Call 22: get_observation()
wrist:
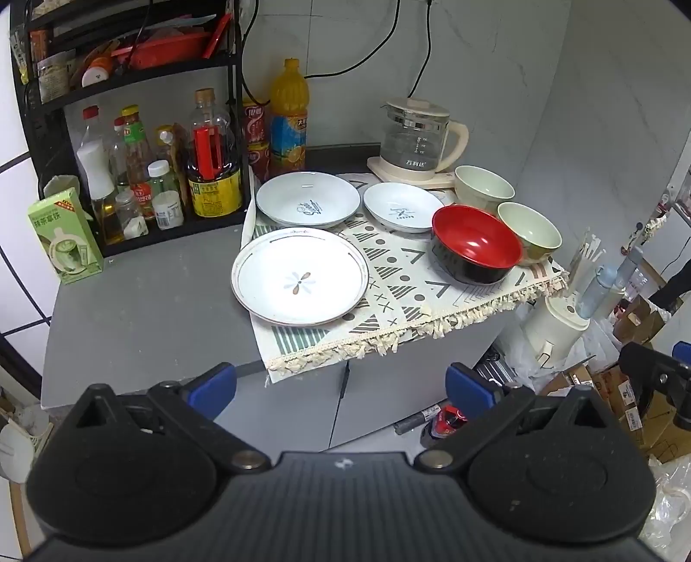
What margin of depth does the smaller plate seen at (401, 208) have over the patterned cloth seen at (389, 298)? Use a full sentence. The offset in depth of the smaller plate seen at (401, 208) relative to the patterned cloth seen at (389, 298) is 17.5 cm.
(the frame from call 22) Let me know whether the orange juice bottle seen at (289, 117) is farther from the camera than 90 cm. no
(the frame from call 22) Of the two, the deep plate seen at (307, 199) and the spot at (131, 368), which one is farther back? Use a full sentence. Measured from the camera, the farther of the deep plate seen at (307, 199) and the spot at (131, 368) is the deep plate seen at (307, 199).
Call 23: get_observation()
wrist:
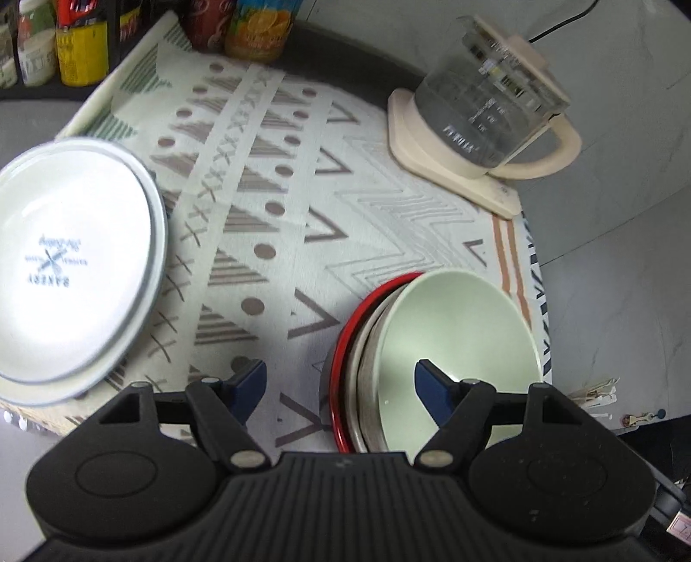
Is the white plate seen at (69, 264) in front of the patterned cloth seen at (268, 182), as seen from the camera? yes
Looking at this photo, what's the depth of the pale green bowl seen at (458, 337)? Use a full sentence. The estimated depth of the pale green bowl seen at (458, 337) from the camera is 21.7 cm.
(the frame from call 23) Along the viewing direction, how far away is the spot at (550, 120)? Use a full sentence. The camera is separated from the spot at (550, 120) by 27.9 cm.
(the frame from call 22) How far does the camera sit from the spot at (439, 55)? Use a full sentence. The distance from the camera to the spot at (439, 55) is 66.0 cm.
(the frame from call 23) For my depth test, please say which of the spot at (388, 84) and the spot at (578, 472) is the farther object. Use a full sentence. Of the spot at (388, 84) and the spot at (578, 472), the one sitting further away is the spot at (388, 84).
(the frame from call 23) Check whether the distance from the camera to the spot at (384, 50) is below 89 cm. yes
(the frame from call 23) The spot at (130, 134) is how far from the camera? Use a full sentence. The estimated depth of the spot at (130, 134) from the camera is 23.2 cm.
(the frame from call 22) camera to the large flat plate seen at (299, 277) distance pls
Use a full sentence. Measured from the camera, the large flat plate seen at (299, 277) is 48.0 cm away.
